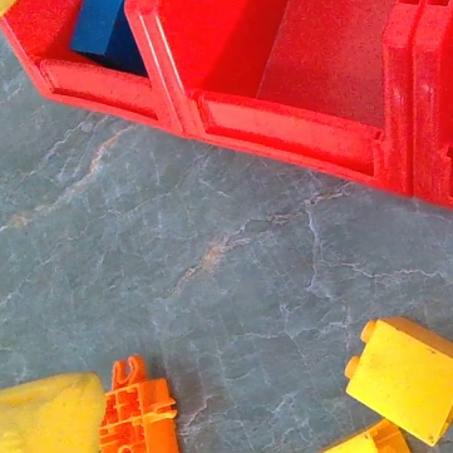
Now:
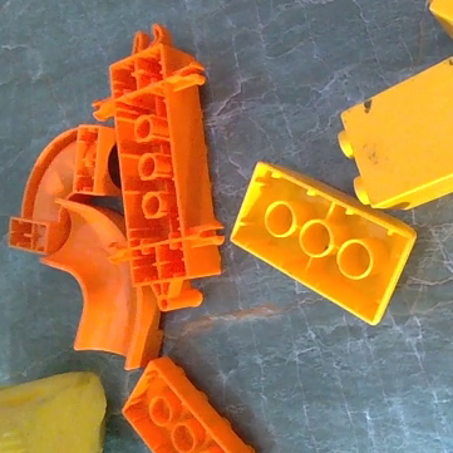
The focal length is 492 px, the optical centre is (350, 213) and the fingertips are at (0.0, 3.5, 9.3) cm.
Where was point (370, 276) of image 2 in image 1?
out of view
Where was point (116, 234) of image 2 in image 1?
out of view
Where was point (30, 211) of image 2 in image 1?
out of view
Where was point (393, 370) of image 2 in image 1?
out of view
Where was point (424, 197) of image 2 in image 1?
out of view
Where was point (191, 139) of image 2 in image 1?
out of view
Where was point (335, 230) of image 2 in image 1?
out of view
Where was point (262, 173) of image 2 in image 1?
out of view
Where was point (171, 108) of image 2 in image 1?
[149, 438]
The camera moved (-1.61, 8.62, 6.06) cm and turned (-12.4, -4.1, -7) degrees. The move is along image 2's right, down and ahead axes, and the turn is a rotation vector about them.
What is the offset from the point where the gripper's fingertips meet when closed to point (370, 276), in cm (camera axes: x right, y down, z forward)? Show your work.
In image 1: out of view, so can't triangulate
Depth by eye ≈ 15.8 cm
Right of the camera = (x - centre x) * depth / focal length = (370 - 350) * 15.8 / 492 = 0.6 cm
Down from the camera = (y - centre y) * depth / focal length = (276 - 213) * 15.8 / 492 = 2.0 cm
From the fingertips = (right, down, depth) - fingertips = (0.6, 2.0, 15.8) - (0.0, 3.5, 9.3) = (0.6, -1.5, 6.5) cm
Between the fingers? no
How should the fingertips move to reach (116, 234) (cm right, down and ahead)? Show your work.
In image 1: out of view, so can't triangulate
Depth by eye ≈ 21.8 cm
Right of the camera = (x - centre x) * depth / focal length = (116 - 350) * 21.8 / 492 = -10.4 cm
Down from the camera = (y - centre y) * depth / focal length = (234 - 213) * 21.8 / 492 = 0.9 cm
From the fingertips = (right, down, depth) - fingertips = (-10.4, 0.9, 21.8) - (0.0, 3.5, 9.3) = (-10.4, -2.6, 12.5) cm
Between the fingers? no
